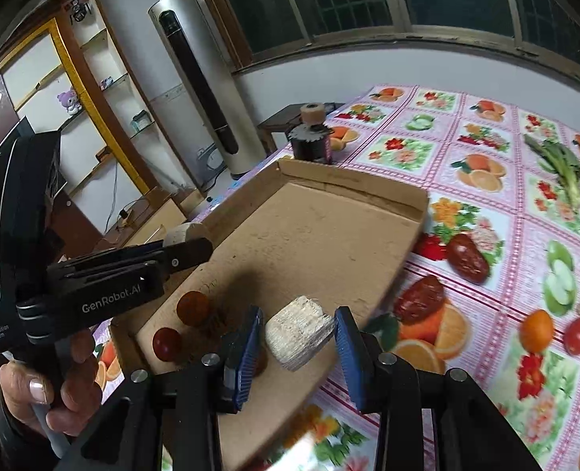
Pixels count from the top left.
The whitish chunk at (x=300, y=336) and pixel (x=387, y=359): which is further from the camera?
My answer is the whitish chunk at (x=300, y=336).

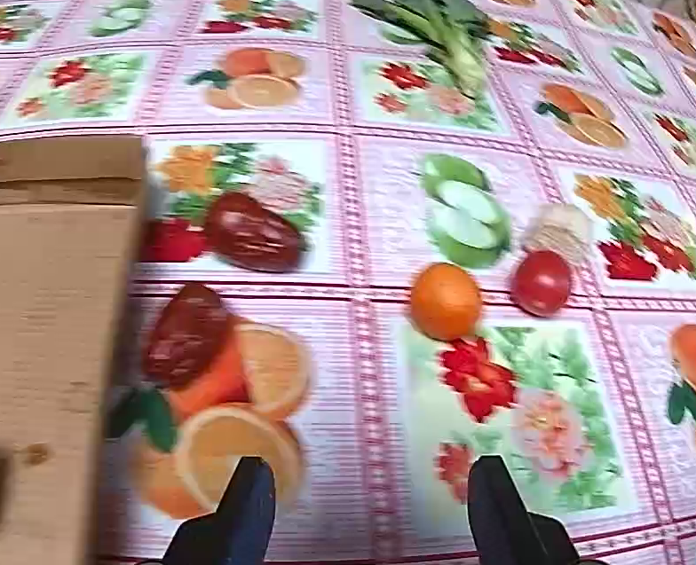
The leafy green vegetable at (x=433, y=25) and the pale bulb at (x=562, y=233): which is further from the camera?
My answer is the leafy green vegetable.

